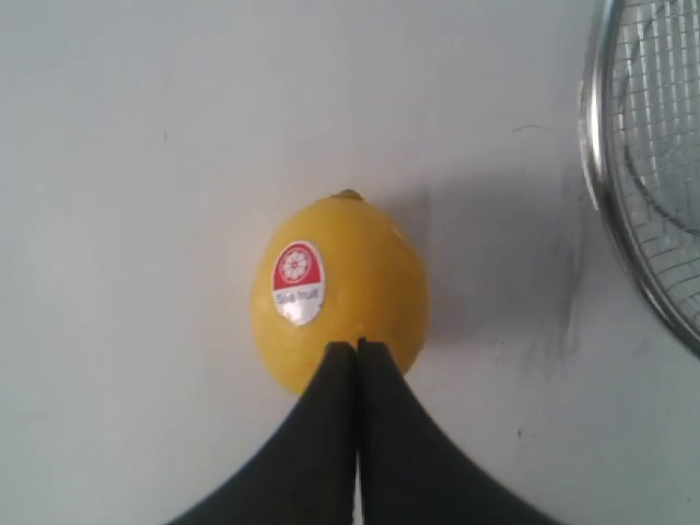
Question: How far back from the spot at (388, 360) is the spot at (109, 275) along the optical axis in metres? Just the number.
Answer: 0.081

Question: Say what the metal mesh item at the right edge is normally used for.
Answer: straining or holding food

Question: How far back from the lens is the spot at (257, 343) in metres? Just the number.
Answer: 0.167

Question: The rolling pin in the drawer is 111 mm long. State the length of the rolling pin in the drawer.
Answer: The rolling pin in the drawer is 111 mm long.

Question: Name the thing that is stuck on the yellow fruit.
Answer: a small sticker

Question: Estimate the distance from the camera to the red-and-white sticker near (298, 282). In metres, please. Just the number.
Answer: 0.151

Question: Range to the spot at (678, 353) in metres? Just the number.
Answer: 0.231

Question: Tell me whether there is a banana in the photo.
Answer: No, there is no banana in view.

